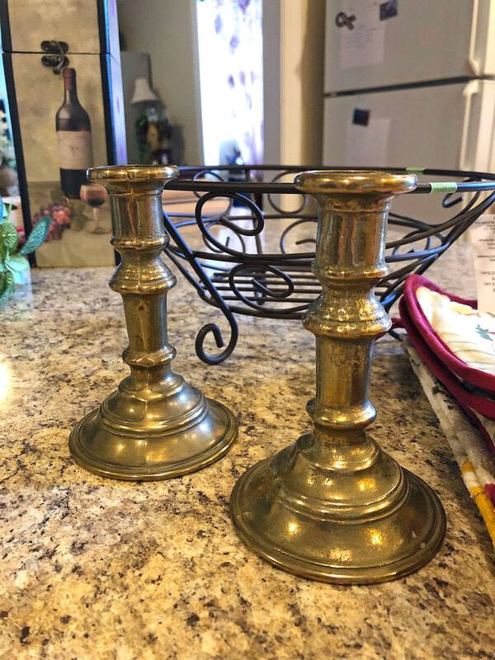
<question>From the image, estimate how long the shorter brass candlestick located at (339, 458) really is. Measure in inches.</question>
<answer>The longest visible dimension of the shorter brass candlestick located at (339, 458) is 7.0in.</answer>
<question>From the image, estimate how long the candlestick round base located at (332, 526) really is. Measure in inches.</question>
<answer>The longest visible dimension of the candlestick round base located at (332, 526) is 3.7in.</answer>
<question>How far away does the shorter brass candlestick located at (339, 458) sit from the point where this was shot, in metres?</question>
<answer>Along the camera's viewing axis, the shorter brass candlestick located at (339, 458) is 0.331m out.</answer>
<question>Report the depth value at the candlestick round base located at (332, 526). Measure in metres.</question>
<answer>The range from the camera to the candlestick round base located at (332, 526) is 0.323m.</answer>
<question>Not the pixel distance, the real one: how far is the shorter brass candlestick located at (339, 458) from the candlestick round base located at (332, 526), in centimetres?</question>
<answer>The 3D distance between the shorter brass candlestick located at (339, 458) and the candlestick round base located at (332, 526) comes to 3.0cm.</answer>
